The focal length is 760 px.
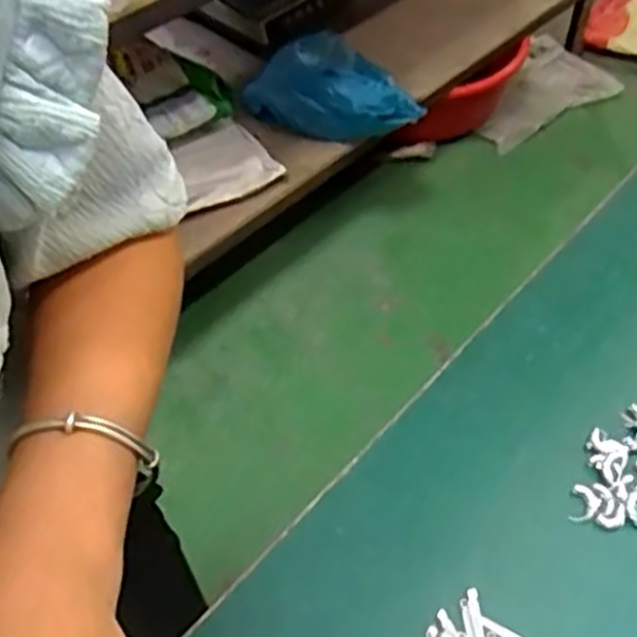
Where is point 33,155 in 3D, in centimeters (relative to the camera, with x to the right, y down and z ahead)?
(-9.5, -5.4, 25.6)

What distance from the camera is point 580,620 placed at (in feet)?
0.94

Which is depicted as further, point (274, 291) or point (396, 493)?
point (274, 291)

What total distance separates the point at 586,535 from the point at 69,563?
20.1 centimetres

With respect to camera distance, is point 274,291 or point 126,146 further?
point 274,291

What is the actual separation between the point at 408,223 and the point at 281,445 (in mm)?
554

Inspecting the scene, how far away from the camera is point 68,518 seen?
0.28 meters

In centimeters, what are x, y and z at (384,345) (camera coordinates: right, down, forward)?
(10.5, 4.3, 122.3)

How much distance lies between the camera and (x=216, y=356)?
1.27 metres

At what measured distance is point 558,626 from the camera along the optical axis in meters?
0.28

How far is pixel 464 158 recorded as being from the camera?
154.3 centimetres

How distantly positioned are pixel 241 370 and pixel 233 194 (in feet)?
0.91

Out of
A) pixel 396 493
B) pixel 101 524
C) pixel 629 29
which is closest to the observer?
pixel 101 524

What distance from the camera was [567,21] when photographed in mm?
1692

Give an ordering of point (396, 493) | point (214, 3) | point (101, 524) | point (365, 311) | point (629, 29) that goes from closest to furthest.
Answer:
point (101, 524) < point (396, 493) < point (365, 311) < point (214, 3) < point (629, 29)

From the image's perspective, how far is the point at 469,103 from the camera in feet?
5.18

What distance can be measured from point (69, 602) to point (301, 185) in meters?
1.07

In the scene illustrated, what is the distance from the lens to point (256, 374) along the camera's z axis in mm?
1194

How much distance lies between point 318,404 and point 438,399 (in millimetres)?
764

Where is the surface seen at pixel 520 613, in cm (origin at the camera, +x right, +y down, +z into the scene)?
(7.7, 11.2, 28.9)

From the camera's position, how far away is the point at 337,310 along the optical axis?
1.28 meters

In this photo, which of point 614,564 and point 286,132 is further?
point 286,132

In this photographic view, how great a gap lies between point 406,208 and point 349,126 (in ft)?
1.00
